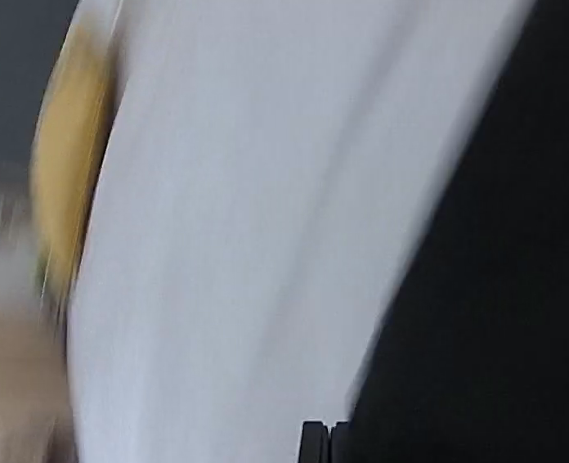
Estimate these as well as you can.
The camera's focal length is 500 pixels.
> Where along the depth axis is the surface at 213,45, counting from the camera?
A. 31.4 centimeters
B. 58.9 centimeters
A
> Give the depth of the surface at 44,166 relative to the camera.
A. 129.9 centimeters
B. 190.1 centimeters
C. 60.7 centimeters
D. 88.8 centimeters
D
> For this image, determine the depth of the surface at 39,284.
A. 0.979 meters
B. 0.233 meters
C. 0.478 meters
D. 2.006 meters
D
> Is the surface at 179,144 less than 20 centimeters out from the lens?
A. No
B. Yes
A
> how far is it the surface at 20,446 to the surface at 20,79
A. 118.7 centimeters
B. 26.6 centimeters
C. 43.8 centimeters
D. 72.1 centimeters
A
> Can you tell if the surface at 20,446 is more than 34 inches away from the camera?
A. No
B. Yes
B
